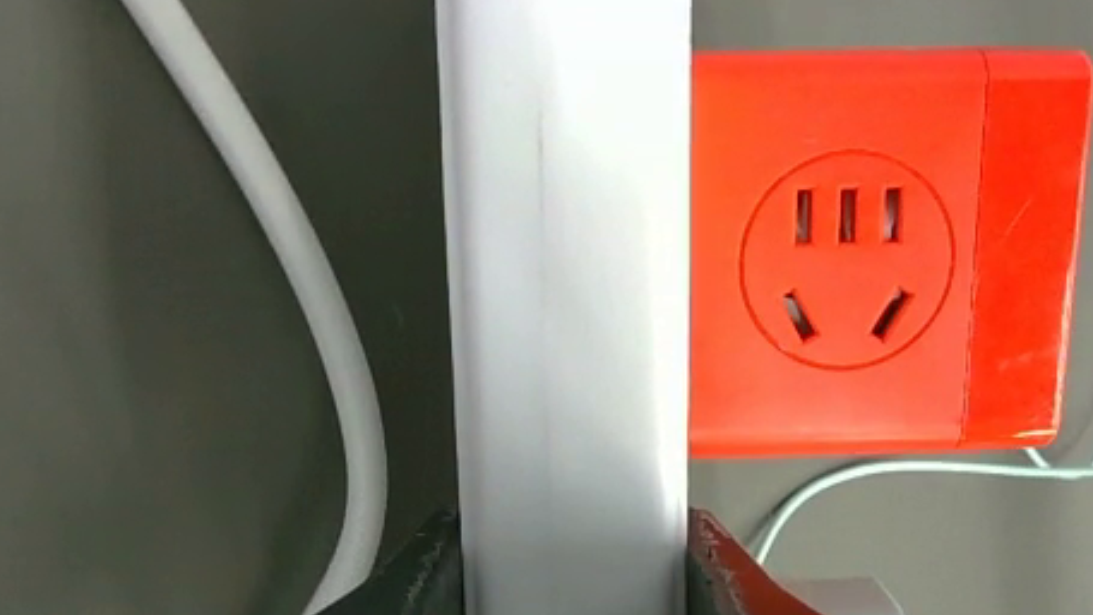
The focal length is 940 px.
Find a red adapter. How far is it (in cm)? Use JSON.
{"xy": [885, 200], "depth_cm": 13.0}
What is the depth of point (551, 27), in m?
0.104
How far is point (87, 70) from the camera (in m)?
0.136
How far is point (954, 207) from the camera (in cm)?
13.0
